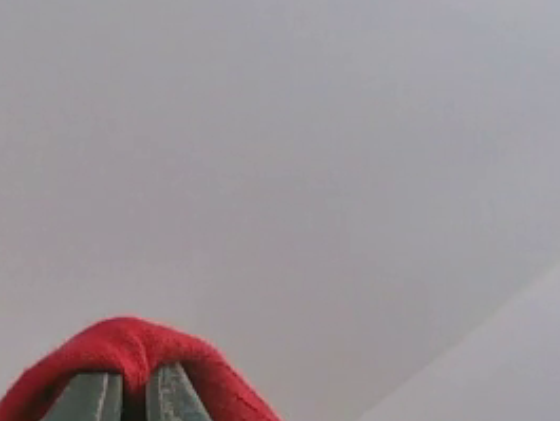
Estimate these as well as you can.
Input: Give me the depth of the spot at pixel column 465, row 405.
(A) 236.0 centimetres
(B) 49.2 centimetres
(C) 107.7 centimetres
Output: C
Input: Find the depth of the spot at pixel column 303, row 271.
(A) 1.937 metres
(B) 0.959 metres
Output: B
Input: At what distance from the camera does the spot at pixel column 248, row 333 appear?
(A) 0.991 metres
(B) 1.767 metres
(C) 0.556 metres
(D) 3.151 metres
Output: A
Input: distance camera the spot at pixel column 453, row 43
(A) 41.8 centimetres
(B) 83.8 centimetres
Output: B
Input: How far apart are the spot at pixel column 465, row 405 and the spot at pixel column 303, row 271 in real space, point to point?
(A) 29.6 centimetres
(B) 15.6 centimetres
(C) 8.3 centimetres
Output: A
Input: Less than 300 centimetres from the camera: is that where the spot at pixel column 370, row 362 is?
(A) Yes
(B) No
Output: A
